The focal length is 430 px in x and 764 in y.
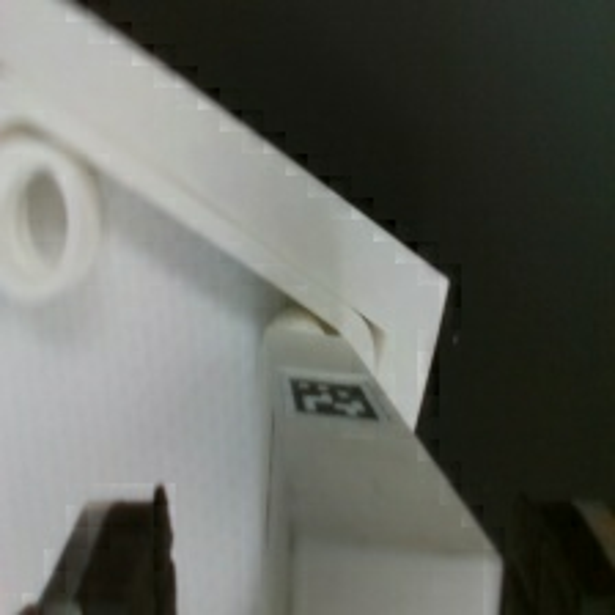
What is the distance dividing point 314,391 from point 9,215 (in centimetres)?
12.2

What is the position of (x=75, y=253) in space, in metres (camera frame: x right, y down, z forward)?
(-0.082, -0.009, 0.151)

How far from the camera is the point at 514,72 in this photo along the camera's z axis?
0.203 metres

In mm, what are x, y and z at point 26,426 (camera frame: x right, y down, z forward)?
(-116, 28, 177)

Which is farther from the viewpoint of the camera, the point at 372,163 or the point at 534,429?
the point at 534,429

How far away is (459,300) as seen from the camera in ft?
0.677

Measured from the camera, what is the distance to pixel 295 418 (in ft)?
0.306

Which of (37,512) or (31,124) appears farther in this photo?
(37,512)

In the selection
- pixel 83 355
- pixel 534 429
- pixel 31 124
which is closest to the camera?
pixel 31 124

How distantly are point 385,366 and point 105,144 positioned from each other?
0.113 meters

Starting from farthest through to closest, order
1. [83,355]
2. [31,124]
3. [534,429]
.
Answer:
[534,429] → [83,355] → [31,124]

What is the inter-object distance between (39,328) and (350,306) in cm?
12.4

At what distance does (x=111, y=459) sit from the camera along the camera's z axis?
0.183m

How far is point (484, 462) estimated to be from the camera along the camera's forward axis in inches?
8.44

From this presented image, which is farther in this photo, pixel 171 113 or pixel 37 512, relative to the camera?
pixel 37 512

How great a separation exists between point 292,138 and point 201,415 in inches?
3.08

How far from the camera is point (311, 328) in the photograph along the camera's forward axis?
6.62 inches

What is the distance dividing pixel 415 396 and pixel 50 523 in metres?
0.154

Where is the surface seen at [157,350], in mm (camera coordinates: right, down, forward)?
(-65, 11, 183)

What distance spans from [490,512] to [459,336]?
5.4 centimetres

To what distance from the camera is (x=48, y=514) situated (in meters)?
0.180

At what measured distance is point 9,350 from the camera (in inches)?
6.84

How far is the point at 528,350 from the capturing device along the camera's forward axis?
0.214m
